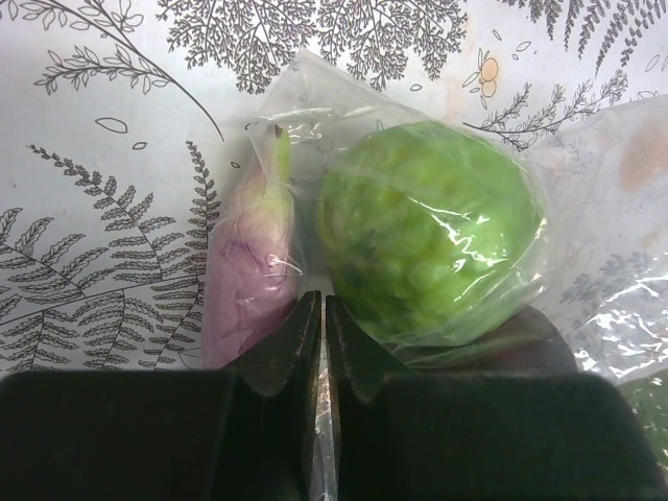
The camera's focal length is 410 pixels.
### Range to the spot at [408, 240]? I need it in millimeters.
Roughly 114 mm from the viewpoint.

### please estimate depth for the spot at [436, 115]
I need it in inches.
It's roughly 6.9 in from the lens.

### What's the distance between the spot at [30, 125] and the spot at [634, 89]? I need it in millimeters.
roughly 292 mm

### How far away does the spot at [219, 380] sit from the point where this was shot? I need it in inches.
Around 1.5 in.

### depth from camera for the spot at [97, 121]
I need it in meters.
Somewhere near 0.120 m.

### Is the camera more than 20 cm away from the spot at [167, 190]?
No.

